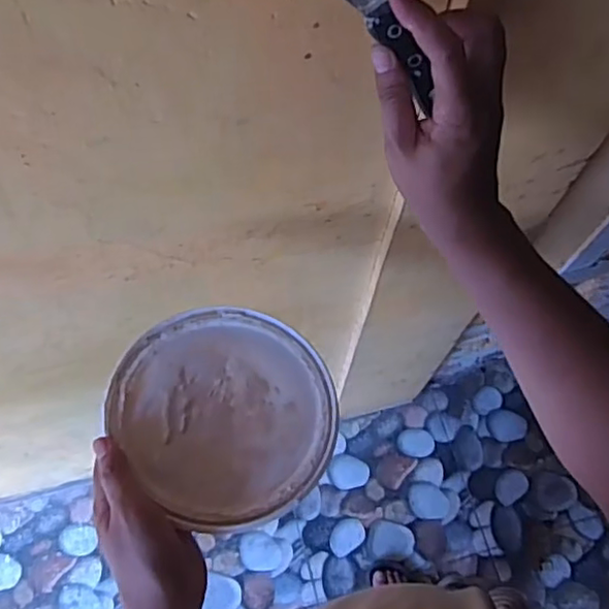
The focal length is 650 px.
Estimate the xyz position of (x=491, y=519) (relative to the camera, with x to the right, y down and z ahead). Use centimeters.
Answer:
(43.1, 49.5, 149.0)

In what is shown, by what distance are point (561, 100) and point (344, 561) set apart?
1.184 meters

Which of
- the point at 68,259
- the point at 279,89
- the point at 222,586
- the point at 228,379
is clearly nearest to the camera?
the point at 279,89

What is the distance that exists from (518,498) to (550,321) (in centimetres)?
118.7

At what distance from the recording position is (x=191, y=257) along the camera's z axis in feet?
2.178

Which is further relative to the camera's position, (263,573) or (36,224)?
(263,573)

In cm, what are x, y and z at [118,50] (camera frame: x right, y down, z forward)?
(-11.5, -15.7, 40.0)

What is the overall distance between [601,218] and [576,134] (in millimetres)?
329

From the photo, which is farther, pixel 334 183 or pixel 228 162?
pixel 334 183

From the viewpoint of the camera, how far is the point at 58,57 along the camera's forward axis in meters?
0.395

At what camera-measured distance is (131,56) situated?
1.339ft

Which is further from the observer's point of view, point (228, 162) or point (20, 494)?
point (20, 494)

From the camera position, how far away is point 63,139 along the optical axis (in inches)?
18.09

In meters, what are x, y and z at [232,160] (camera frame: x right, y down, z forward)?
(-0.059, -0.118, 0.532)

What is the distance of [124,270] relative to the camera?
0.660 meters

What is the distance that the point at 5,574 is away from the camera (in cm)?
146.1

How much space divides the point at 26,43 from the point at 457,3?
27.6cm

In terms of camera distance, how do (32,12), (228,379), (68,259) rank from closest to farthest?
(32,12) < (228,379) < (68,259)

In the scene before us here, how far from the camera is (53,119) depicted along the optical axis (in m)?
0.440

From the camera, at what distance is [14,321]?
0.693 metres

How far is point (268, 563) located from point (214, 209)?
109.3 centimetres

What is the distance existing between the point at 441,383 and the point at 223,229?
1077 mm

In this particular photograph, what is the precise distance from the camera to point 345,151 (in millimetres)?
572
